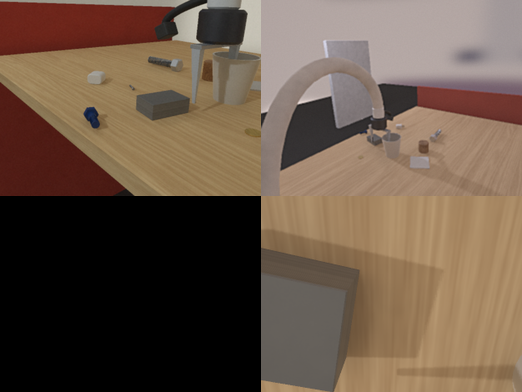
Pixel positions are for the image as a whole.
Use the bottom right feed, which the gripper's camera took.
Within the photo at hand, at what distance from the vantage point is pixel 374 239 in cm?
10.9

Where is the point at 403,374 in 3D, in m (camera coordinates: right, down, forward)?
(0.006, 0.043, 0.135)

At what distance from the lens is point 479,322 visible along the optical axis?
12.0 centimetres

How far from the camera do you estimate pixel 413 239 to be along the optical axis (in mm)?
108

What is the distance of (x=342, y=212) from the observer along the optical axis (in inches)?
4.16

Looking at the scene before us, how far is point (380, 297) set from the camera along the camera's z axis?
11.9 centimetres

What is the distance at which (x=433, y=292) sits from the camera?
11.6 cm

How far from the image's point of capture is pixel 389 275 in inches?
4.50

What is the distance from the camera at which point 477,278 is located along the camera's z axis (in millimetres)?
112

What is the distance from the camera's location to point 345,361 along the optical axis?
13.4 centimetres
